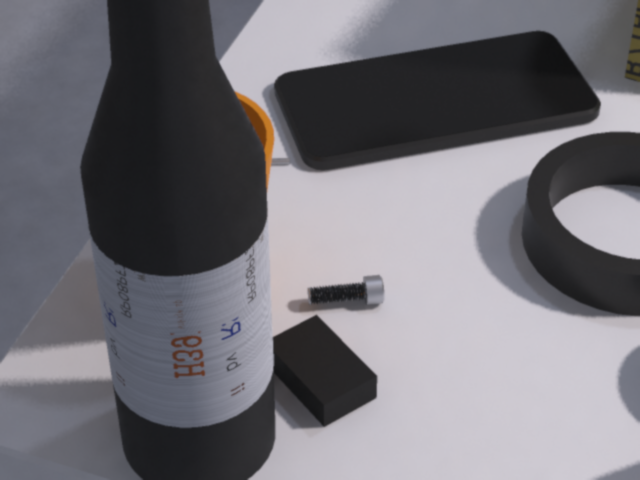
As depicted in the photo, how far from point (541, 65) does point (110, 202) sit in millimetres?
337

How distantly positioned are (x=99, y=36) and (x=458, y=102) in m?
1.59

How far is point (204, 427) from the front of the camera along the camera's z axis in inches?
19.90

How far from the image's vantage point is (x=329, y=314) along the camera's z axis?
1.971 feet

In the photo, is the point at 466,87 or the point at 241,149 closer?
the point at 241,149

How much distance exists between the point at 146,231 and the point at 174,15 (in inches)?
2.84

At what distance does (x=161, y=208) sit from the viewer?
1.430 ft

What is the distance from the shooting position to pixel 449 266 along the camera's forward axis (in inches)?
24.49

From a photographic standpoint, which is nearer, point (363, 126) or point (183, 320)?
point (183, 320)

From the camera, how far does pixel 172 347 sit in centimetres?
47.6

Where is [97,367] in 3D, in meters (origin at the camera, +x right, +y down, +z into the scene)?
(-0.091, 0.052, 0.579)

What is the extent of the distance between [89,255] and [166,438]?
0.466 feet

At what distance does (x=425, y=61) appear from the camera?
2.363ft

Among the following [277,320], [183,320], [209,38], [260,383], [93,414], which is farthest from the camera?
[277,320]

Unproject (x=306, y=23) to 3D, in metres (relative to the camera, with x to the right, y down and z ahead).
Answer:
(-0.007, -0.116, 0.760)

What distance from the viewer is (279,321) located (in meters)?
0.60

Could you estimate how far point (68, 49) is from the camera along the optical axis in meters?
2.19
